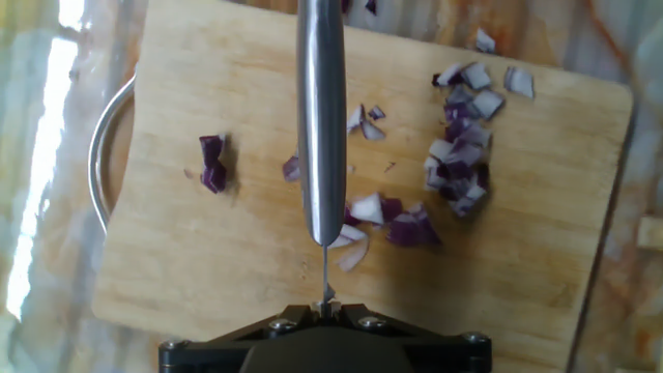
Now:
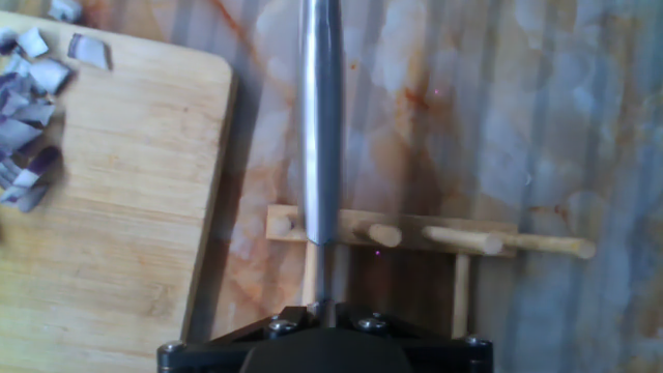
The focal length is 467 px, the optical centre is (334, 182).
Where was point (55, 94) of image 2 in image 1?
[488, 119]
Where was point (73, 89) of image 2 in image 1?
[501, 115]
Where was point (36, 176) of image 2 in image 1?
[483, 191]
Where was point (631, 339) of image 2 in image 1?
out of view
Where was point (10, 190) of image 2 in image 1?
[461, 201]
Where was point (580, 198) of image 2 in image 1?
out of view
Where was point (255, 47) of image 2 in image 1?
[637, 74]
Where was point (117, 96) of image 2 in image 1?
[537, 122]
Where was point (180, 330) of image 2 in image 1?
[577, 319]
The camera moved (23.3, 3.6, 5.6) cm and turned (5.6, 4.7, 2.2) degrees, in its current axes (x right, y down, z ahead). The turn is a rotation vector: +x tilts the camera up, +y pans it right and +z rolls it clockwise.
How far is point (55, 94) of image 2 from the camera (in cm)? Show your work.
Same point in image 1: (488, 119)
Lens distortion: small
Without the rotation = (488, 119) rotated by (-5.6, -4.7, -2.2) degrees = (444, 161)
Shift in x = 444 - 55 = 389 px
Pixels from centre = 444 - 334 = 110 px
Depth = (focal length * move right - pixels from centre * move ahead) / shift = (467 * 23.3 - 110 * 5.6) / 389 = (10881.1 - 616) / 389 = 10265.1 / 389 = 26.4 cm
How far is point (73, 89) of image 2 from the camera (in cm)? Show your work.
Same point in image 1: (501, 115)
Lens distortion: small
Without the rotation = (501, 115) rotated by (-5.6, -4.7, -2.2) degrees = (456, 157)
Shift in x = 456 - 73 = 383 px
Pixels from centre = 456 - 334 = 122 px
Depth = (focal length * move right - pixels from centre * move ahead) / shift = (467 * 23.3 - 122 * 5.6) / 383 = (10881.1 - 683.2) / 383 = 10197.9 / 383 = 26.6 cm
